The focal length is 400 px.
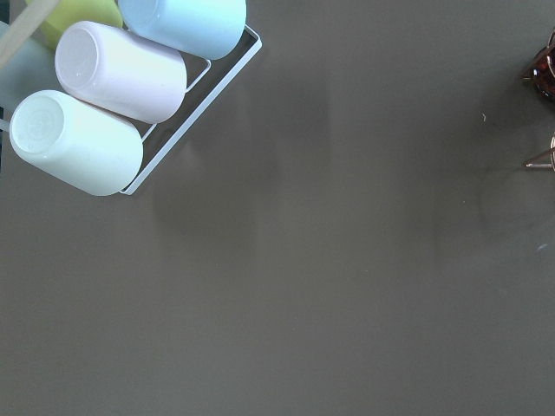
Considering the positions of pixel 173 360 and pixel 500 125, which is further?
pixel 173 360

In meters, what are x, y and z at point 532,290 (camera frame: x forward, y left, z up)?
(0.382, -0.241, -0.076)

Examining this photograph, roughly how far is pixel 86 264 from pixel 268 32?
1.085ft

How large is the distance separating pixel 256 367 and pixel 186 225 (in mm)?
166

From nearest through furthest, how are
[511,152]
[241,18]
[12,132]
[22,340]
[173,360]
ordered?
[12,132] < [241,18] < [511,152] < [173,360] < [22,340]

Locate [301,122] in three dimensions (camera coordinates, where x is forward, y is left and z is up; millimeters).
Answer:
(432, -25, 94)

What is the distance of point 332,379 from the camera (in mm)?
401

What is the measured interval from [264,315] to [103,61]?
276 millimetres

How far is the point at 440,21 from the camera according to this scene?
42.0cm

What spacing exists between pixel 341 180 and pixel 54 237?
332 millimetres

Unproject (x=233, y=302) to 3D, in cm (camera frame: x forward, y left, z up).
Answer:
(42.4, 4.6, -9.7)

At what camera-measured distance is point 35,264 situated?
18.25 inches

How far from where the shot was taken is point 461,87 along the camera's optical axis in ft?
1.347

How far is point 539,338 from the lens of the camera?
376 mm

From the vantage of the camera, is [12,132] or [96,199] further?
[96,199]

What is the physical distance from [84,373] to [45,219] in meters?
0.179

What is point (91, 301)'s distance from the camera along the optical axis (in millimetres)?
449

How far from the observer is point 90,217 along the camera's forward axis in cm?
45.9

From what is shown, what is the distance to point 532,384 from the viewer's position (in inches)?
14.70

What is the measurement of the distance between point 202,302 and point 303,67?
0.275 meters

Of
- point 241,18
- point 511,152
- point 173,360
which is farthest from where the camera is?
point 173,360

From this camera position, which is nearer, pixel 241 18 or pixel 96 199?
pixel 241 18

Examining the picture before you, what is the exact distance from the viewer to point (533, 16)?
0.406m
